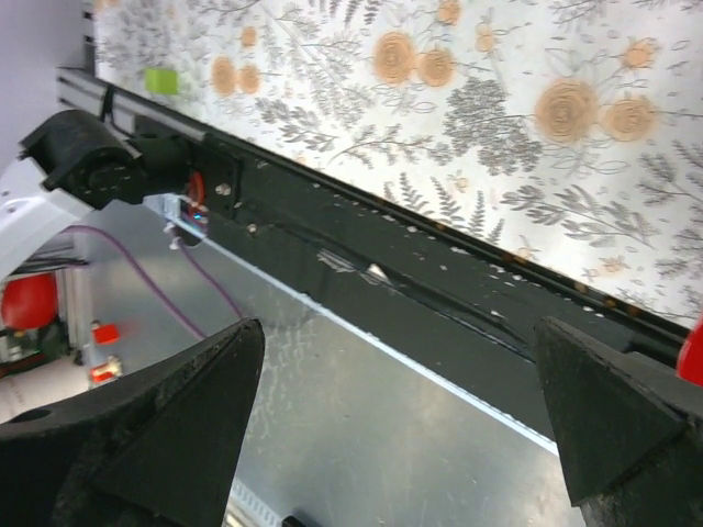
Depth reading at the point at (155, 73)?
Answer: 54.9 centimetres
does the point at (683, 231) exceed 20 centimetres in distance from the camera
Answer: yes
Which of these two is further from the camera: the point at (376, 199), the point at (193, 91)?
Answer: the point at (193, 91)
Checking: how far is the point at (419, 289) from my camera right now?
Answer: 42.0 centimetres
